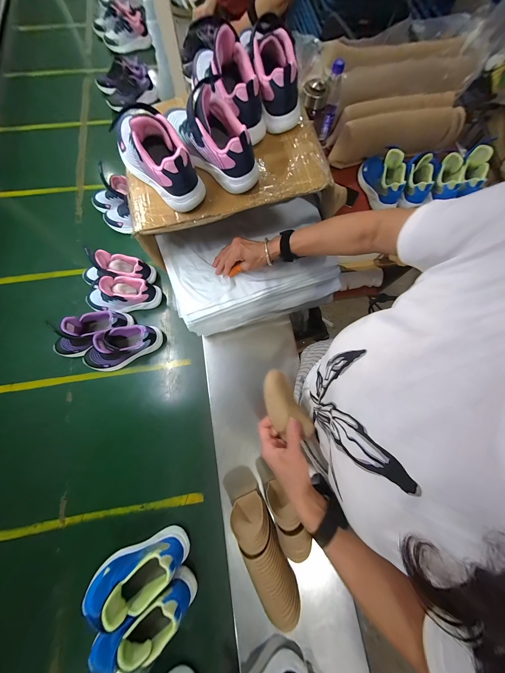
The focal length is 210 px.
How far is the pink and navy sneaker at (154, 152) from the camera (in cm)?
35.8
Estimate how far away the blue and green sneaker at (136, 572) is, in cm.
44.0
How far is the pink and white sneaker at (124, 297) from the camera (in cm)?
60.6
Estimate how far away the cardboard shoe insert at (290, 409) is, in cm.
35.8
